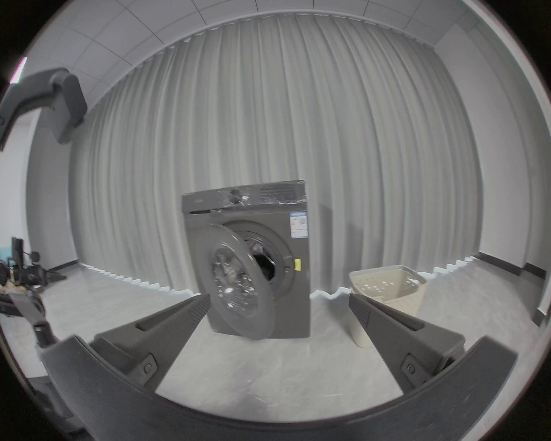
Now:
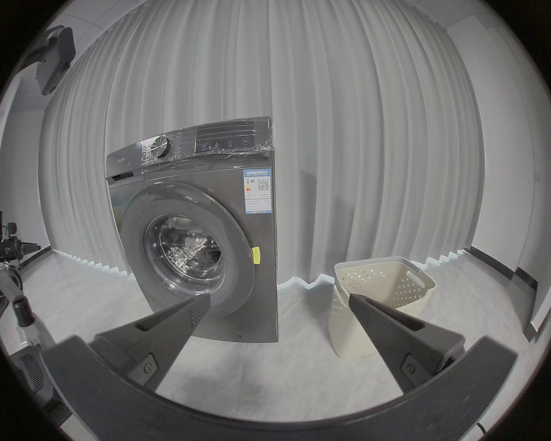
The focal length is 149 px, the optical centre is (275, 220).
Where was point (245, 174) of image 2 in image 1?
[291, 215]
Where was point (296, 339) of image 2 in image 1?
[323, 335]
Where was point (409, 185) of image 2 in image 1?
[408, 206]
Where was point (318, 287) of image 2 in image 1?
[339, 298]
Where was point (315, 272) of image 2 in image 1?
[336, 284]
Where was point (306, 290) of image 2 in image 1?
[329, 300]
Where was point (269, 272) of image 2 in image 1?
[305, 276]
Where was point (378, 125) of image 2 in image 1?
[377, 163]
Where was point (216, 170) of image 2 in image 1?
[273, 213]
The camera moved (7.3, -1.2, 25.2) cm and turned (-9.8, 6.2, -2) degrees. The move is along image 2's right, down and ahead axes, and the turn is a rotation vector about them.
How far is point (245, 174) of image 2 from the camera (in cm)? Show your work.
In image 1: (291, 215)
Lens distortion: small
Without the rotation = (291, 215) rotated by (9.8, -6.2, 2) degrees = (276, 189)
Shift in x = 276 − 245 = 31 px
Pixels from centre = 276 − 275 = 1 px
Depth = (focal length × move right − pixels from centre × move ahead) / shift = (149 × 7.3 − 1 × 25.2) / 31 = (1087.7 − 25.2) / 31 = 1062.5 / 31 = 34.3 cm
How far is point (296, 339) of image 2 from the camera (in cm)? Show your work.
In image 1: (323, 335)
Lens distortion: too large to triangulate
Depth by eye ≈ 56.7 cm
